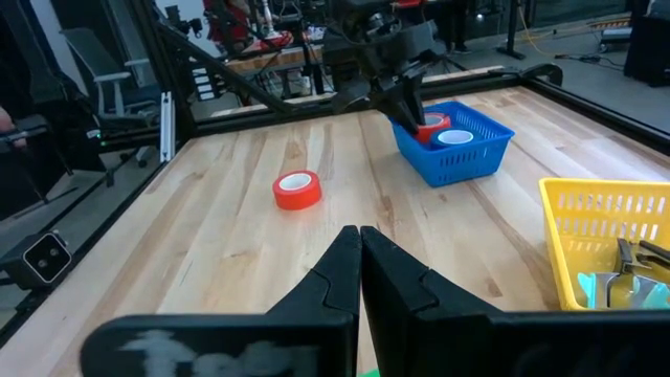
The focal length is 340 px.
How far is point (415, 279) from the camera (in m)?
0.071
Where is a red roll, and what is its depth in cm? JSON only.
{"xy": [296, 187], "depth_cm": 43.7}
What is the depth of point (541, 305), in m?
0.266
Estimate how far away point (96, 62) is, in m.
2.956
